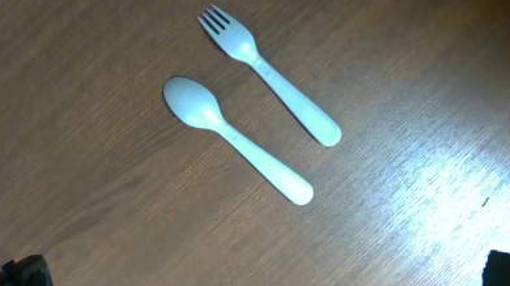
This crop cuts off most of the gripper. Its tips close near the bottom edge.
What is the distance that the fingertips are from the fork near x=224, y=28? 283mm.
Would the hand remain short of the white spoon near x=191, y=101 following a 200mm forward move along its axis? Yes.
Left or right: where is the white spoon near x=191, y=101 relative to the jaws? Left.
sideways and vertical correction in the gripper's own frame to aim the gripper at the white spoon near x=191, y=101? 56mm left / 58mm down.
